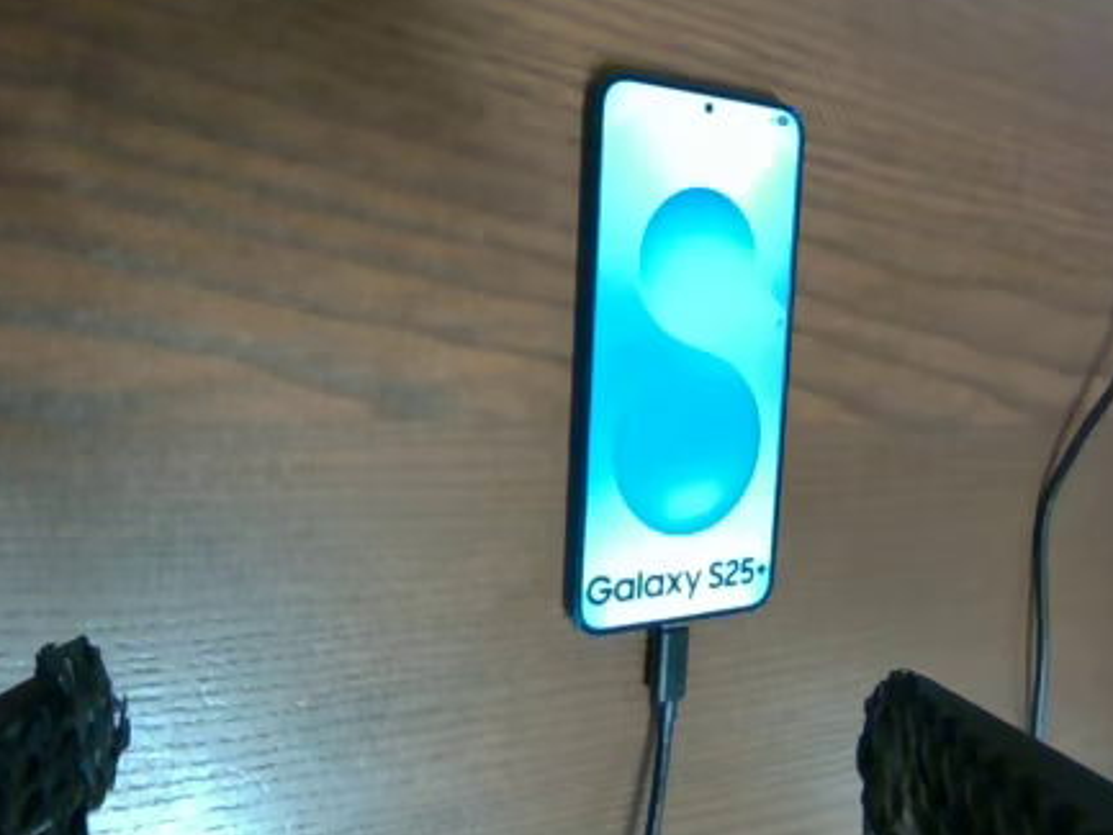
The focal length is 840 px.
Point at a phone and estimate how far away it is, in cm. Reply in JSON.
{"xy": [692, 170], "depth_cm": 23.9}
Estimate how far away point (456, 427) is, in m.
0.22
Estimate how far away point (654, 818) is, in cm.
26.6
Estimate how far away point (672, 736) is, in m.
0.27
